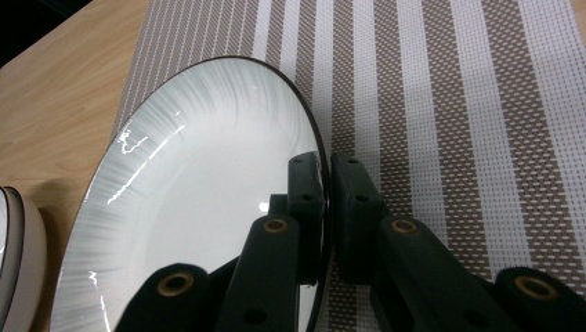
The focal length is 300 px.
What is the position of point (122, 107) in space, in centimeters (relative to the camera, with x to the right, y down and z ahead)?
(-15.0, -5.1, 26.3)

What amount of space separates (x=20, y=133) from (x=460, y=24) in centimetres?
50.1

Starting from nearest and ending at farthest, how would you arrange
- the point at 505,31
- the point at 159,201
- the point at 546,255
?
the point at 546,255 < the point at 505,31 < the point at 159,201

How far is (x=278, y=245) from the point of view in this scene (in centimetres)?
6.6

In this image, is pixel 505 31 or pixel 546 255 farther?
pixel 505 31

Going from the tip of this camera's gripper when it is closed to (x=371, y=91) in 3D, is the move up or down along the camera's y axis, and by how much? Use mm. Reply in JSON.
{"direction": "up", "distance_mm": 41}

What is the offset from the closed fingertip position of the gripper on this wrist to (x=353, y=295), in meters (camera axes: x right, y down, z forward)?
(0.015, 0.044, 0.003)

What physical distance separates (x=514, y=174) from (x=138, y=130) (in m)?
0.195

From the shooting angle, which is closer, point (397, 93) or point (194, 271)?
point (194, 271)

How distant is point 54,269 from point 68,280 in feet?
0.294

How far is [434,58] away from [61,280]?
0.227 meters

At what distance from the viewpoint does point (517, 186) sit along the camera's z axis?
100 millimetres

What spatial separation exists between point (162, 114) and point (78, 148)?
0.161 meters

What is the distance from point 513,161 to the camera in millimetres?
103

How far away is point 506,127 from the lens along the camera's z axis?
107 mm

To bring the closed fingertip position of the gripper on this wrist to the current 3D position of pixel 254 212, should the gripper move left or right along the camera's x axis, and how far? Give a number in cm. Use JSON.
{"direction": "left", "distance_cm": 2.7}

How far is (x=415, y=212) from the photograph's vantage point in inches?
4.48

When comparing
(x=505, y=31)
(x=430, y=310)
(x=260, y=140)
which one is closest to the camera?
(x=430, y=310)

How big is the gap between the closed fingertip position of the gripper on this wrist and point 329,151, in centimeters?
3.2

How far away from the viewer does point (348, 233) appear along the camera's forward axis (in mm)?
77

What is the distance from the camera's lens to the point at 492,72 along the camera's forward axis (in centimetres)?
11.5

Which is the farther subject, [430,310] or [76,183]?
[76,183]

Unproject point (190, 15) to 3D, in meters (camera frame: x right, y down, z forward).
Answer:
(-0.087, -0.126, 0.253)

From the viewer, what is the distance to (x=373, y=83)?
0.141 m

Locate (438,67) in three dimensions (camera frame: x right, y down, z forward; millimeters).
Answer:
(62, -42, 127)

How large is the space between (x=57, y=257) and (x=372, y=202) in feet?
0.899

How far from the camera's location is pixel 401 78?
134 mm
